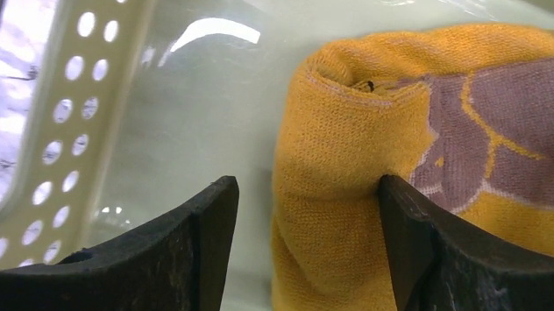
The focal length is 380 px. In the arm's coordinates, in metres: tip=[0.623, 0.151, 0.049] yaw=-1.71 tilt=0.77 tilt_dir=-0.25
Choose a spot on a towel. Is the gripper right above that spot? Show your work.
Towel: pixel (522, 123)
Spot straight below the gripper: (309, 182)
Error right in the image ≈ 0.081 m
Error up in the image ≈ 0.022 m
Image right, in the arm's axes = (cos(yaw), sin(yaw)) = (cos(-1.71), sin(-1.71)) = (-0.139, -0.990)
Image up, in the arm's axes = (-sin(yaw), cos(yaw)) = (0.990, -0.139)
Move = error right × image right + error up × image up = 0.081 × (-0.139, -0.990) + 0.022 × (0.990, -0.139) = (0.011, -0.083) m
Goal = tip + move = (0.623, 0.151) + (0.011, -0.083) = (0.634, 0.068) m
Length of the move = √(0.011² + (-0.083)²) = 0.084 m
Lined up (within 0.02 m)? 0.084 ≥ 0.02, so no
